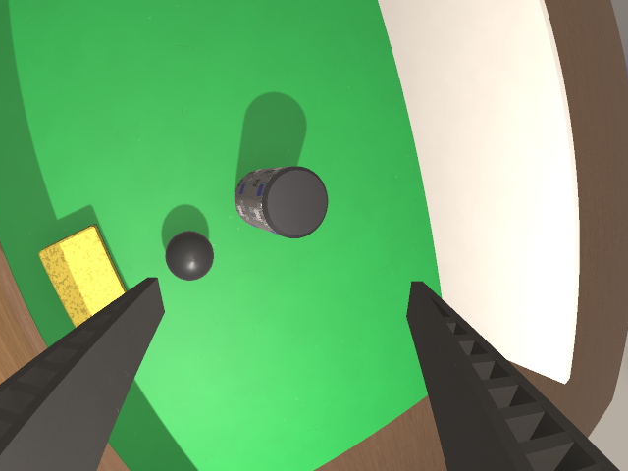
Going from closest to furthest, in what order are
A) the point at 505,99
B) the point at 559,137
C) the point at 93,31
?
the point at 93,31
the point at 559,137
the point at 505,99

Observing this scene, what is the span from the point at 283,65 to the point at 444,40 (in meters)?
0.32

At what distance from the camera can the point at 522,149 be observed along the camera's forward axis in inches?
20.66

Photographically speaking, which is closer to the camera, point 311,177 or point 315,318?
point 311,177

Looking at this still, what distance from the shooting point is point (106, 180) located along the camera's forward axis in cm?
37.6

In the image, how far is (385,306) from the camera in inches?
23.19

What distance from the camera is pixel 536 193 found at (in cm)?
53.1

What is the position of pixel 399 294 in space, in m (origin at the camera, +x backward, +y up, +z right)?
(-0.601, -0.099, 0.142)

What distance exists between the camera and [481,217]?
2.159 ft

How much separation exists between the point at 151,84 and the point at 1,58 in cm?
19.9

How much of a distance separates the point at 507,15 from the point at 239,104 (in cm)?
42.3

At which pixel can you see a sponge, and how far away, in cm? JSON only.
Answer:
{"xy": [82, 273], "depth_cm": 34.9}

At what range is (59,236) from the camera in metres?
0.36

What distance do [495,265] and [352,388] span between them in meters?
0.36

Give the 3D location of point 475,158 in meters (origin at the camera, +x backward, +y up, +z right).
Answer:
(-0.620, 0.140, 0.292)

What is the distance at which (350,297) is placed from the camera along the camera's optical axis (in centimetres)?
55.4

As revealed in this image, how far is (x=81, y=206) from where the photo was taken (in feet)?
1.20

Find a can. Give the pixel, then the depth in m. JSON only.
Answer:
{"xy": [283, 200], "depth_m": 0.364}

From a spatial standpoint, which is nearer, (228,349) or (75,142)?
(75,142)

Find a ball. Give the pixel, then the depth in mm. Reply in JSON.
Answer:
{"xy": [189, 255], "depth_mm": 380}
